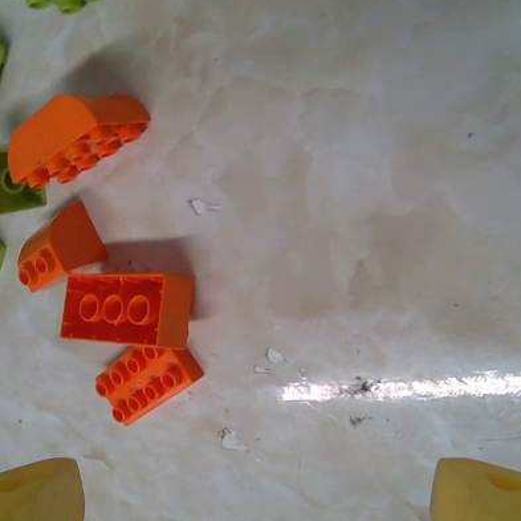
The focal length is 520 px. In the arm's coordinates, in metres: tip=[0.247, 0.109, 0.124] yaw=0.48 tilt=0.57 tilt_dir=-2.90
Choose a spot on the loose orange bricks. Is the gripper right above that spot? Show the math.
Loose orange bricks: at (125, 310)
Going straight down, the gripper lands at: (427, 298)
Offset right in the image: about -0.125 m
Offset up in the image: about -0.021 m
Image right, in the arm's axes = (cos(yaw), sin(yaw)) = (cos(0.48), sin(0.48)) = (0.887, 0.462)
Image up, in the arm's axes = (-sin(yaw), cos(yaw)) = (-0.462, 0.887)
Move = offset right * image right + offset up * image up = -0.125 * (0.887, 0.462) + (-0.021) * (-0.462, 0.887) = (-0.101, -0.076) m
New position = tip + move = (0.247, 0.109) + (-0.101, -0.076) = (0.146, 0.033) m
Distance to move = sqrt((-0.101)^2 + (-0.076)^2) = 0.126 m
Lined up (within 0.02 m)? 0.126 >= 0.02, so no
